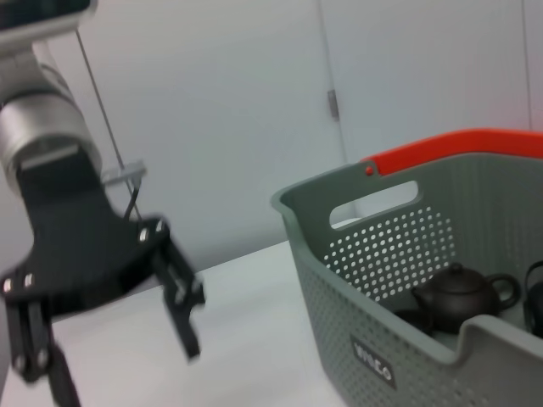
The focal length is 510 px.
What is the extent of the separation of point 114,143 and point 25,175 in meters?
0.442

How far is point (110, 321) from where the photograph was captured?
724 millimetres

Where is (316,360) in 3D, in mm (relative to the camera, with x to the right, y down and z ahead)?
(41, 160, 534)

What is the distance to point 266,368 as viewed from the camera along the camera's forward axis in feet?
1.775

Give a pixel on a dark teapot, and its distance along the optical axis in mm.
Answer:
[459, 292], 527 mm

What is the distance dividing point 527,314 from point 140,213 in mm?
568

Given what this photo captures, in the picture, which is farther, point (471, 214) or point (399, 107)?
point (399, 107)

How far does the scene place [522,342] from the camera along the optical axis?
222mm

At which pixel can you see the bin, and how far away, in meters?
(381, 281), 0.563 meters

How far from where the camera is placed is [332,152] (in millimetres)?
881

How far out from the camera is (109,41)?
73.7cm

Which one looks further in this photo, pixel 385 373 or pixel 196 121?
pixel 196 121

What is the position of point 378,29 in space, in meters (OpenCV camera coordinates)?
(0.143, -0.249, 0.728)

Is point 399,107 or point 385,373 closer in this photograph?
point 385,373

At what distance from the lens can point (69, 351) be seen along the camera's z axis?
0.671m

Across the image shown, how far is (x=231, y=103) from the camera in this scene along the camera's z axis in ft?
2.661

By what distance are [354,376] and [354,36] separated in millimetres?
540

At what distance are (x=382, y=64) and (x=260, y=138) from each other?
0.732 ft

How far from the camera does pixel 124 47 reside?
0.745 metres
